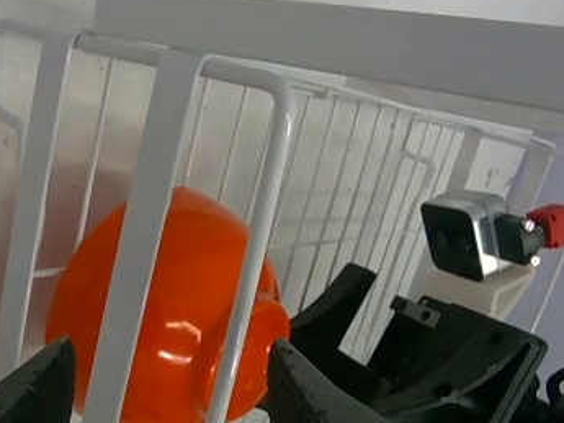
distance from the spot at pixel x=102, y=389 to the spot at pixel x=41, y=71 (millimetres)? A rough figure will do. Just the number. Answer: 100
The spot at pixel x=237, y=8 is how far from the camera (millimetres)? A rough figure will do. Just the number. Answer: 154
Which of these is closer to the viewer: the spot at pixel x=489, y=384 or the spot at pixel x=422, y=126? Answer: spot at pixel x=489, y=384
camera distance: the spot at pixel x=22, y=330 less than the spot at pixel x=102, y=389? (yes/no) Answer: no
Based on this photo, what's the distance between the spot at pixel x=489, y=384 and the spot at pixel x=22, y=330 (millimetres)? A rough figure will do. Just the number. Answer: 193
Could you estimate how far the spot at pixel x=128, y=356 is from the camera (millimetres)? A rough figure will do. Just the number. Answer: 176
